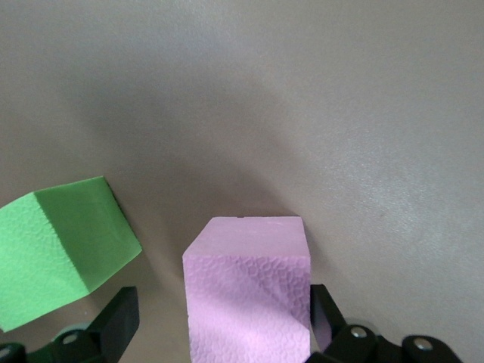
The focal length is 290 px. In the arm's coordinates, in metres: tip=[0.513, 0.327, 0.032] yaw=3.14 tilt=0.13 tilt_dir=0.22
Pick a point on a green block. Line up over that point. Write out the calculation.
Green block: pixel (65, 249)
Where the gripper would land: (224, 289)
Error right in the picture ~ -0.080 m
Error up in the picture ~ 0.028 m
Picture right, in the arm's axes = (cos(yaw), sin(yaw)) = (cos(3.14), sin(3.14)) = (-1.000, 0.002)
Picture up, in the arm's axes = (-sin(yaw), cos(yaw)) = (-0.002, -1.000)
Move = error right * picture right + error up * picture up = -0.080 * (-1.000, 0.002) + 0.028 * (-0.002, -1.000) = (0.080, -0.028) m
Target = tip + move = (0.513, 0.327) + (0.080, -0.028) = (0.593, 0.299) m
Length of the move = sqrt(0.080**2 + (-0.028)**2) = 0.085 m
Lined up to begin with (within 0.02 m)? 0.085 >= 0.02, so no
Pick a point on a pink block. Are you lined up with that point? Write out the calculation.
Pink block: pixel (249, 287)
Where the gripper would land: (224, 289)
Error right in the picture ~ 0.016 m
Error up in the picture ~ 0.016 m
Picture right, in the arm's axes = (cos(yaw), sin(yaw)) = (cos(3.14), sin(3.14)) = (-1.000, 0.002)
Picture up, in the arm's axes = (-sin(yaw), cos(yaw)) = (-0.002, -1.000)
Move = error right * picture right + error up * picture up = 0.016 * (-1.000, 0.002) + 0.016 * (-0.002, -1.000) = (-0.016, -0.016) m
Target = tip + move = (0.513, 0.327) + (-0.016, -0.016) = (0.497, 0.311) m
Length of the move = sqrt((-0.016)**2 + (-0.016)**2) = 0.023 m
Lined up (within 0.02 m)? 0.023 >= 0.02, so no
